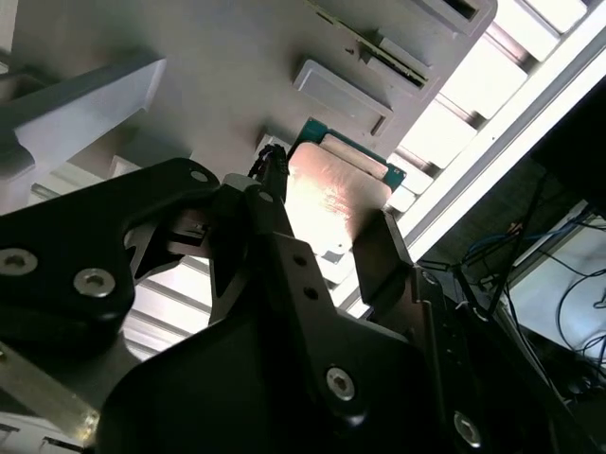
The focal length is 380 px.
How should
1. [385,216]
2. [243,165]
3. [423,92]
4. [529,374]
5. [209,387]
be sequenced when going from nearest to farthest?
[209,387] → [529,374] → [385,216] → [423,92] → [243,165]

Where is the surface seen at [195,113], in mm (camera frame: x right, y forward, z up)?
(-63, 223, 66)

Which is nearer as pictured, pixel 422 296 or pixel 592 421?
pixel 422 296

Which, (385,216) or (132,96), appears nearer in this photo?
(385,216)

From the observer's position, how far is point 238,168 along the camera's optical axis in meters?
0.24

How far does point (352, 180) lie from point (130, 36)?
0.499ft

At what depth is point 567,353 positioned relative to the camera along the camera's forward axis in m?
1.52

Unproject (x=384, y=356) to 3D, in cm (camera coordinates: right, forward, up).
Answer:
(1.9, 8.4, -3.0)

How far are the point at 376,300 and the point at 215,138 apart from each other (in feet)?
0.49

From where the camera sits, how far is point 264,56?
206 millimetres

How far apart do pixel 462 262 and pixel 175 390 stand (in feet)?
4.10

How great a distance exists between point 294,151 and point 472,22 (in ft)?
0.36

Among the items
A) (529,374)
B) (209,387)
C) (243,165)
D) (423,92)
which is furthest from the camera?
(243,165)

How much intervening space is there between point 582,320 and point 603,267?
0.25 meters

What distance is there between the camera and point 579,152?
1002 mm

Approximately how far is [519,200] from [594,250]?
0.25 m

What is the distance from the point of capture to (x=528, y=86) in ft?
0.71

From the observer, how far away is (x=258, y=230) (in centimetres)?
9.8

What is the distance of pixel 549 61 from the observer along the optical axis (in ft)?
0.69

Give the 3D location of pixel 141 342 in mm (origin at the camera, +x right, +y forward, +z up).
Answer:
(-148, 344, -110)

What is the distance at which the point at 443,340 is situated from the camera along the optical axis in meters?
0.09

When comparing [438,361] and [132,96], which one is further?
[132,96]

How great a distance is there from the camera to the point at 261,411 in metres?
0.06
